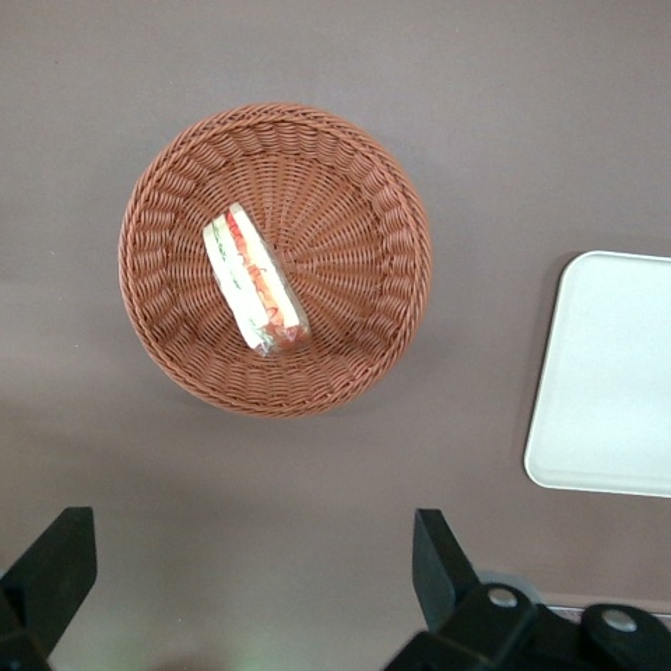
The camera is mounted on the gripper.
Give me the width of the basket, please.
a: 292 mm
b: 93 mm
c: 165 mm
a

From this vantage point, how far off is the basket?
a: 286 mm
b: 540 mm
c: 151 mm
b

